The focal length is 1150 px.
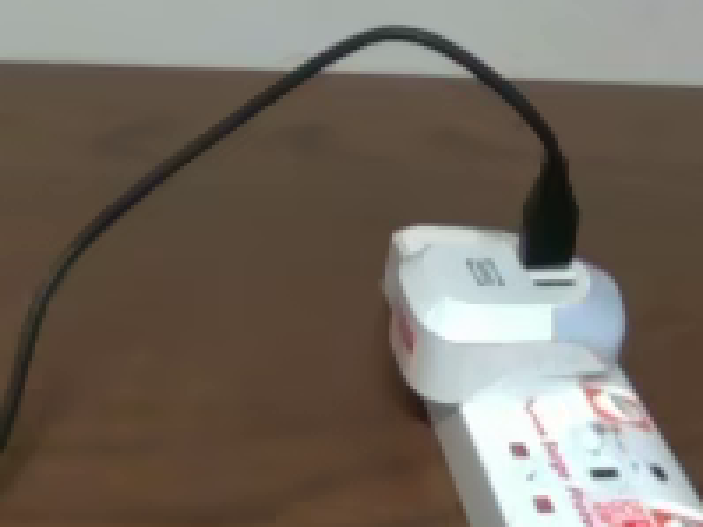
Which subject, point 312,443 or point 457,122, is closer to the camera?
point 312,443

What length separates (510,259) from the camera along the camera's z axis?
367 mm

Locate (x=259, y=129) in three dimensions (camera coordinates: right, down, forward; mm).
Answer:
(-46, -67, 566)

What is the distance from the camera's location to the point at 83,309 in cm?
41.9

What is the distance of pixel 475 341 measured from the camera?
13.81 inches

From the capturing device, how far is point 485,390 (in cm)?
35.8

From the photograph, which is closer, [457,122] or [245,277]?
[245,277]

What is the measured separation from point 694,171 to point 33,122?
12.77 inches

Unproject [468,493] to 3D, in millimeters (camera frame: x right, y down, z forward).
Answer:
(34, 68, 348)

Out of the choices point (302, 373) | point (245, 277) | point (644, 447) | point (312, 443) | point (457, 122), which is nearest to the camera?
point (644, 447)

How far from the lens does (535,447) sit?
33.9 centimetres

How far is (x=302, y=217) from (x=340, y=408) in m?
0.127

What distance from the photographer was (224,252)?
46.5cm

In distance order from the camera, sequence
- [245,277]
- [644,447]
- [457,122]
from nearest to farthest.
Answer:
[644,447] < [245,277] < [457,122]

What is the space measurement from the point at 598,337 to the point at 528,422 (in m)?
0.036

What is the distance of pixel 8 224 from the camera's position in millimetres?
461

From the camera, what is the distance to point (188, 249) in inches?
18.17

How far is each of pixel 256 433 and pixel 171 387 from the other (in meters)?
0.036

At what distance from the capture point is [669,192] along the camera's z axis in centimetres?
55.6

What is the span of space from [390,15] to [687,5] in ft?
0.557

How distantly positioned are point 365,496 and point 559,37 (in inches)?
14.82

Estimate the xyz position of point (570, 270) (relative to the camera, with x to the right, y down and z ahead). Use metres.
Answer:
(0.068, 0.002, 0.366)
